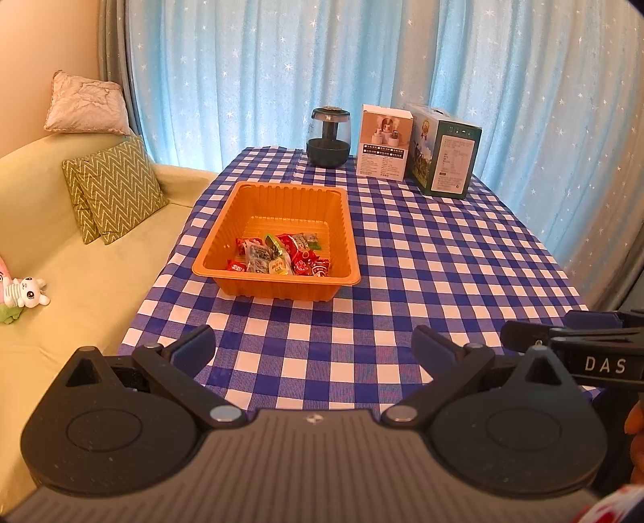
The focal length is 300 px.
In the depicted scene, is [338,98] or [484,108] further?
[338,98]

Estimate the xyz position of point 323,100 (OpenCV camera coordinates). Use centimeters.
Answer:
(3.6, -55.8, 98.9)

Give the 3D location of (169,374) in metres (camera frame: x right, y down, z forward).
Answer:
(-0.041, 0.034, 0.073)

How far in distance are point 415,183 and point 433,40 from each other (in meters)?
0.486

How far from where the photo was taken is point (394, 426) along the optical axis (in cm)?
5.6

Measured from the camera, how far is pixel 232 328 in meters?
0.375

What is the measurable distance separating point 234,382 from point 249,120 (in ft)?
3.616

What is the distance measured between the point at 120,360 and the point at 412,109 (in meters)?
0.908

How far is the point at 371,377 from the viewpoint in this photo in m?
0.331

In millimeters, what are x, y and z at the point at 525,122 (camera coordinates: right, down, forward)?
(750, -469, 791)

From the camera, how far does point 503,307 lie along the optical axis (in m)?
0.428

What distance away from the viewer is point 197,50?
1008 millimetres

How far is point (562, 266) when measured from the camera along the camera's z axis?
1.063 metres

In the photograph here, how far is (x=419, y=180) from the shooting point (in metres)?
0.755

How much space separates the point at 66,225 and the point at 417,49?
58.50 inches

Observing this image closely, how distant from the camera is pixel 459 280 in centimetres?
48.1

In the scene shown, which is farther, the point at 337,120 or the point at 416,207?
the point at 337,120

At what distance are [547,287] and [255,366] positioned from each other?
0.563 meters

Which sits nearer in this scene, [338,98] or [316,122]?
[316,122]

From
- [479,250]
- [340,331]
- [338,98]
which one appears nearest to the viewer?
[340,331]

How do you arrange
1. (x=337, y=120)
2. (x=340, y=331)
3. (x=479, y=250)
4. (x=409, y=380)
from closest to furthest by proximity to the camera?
(x=409, y=380)
(x=340, y=331)
(x=479, y=250)
(x=337, y=120)

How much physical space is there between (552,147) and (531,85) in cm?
23.8

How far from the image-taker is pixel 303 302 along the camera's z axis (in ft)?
1.387
